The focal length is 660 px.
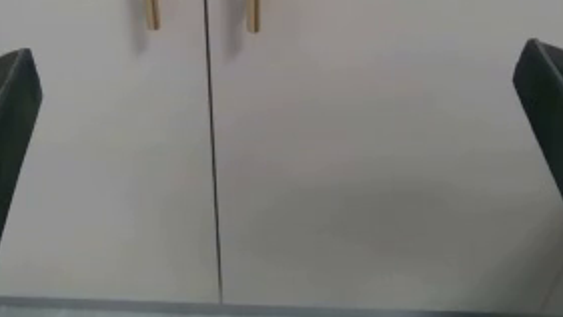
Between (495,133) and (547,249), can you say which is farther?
(547,249)

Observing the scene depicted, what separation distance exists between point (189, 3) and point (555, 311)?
0.620 m

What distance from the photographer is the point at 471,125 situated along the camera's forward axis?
2.036 feet

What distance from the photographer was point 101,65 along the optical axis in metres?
0.540

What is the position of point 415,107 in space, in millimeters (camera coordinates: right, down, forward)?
(119, -47, 599)

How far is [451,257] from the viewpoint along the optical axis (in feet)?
2.527

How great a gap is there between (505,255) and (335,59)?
35.6 cm

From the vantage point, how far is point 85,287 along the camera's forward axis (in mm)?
778

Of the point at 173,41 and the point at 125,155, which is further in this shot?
the point at 125,155

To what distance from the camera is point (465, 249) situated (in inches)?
29.87

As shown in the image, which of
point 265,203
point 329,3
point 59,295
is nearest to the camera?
point 329,3

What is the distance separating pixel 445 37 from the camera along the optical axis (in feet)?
1.783

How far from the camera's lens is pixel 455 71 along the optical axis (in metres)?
0.570

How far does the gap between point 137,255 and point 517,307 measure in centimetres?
46.9

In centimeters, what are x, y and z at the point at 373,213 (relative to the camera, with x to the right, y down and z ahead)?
(9.4, 5.6, 70.7)

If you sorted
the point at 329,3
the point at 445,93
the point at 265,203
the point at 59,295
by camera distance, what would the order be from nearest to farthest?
the point at 329,3 < the point at 445,93 < the point at 265,203 < the point at 59,295

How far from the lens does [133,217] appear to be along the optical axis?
0.688 m

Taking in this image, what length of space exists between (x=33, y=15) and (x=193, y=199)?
0.838ft

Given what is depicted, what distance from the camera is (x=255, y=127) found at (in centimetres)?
60.4

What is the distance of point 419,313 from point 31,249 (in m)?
0.525

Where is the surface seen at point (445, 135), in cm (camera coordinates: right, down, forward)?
(15.1, -2.3, 62.8)

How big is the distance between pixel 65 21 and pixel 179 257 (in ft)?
1.084

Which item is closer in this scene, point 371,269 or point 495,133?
point 495,133
